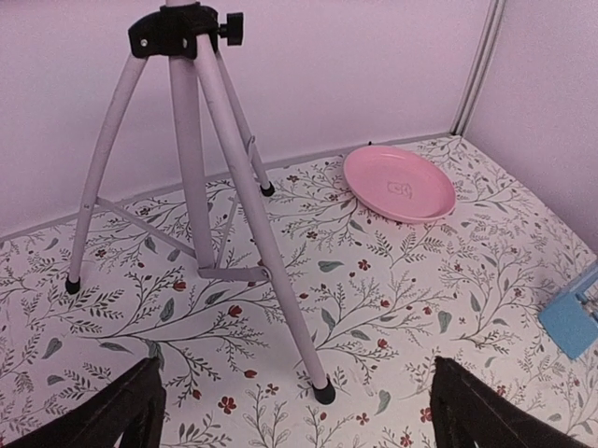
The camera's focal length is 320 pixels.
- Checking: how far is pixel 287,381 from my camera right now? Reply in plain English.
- Its depth is about 285 mm.
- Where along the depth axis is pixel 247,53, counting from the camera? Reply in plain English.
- 409 mm or so.
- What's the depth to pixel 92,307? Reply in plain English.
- About 312 mm.
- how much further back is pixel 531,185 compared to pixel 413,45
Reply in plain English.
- 88 mm farther.
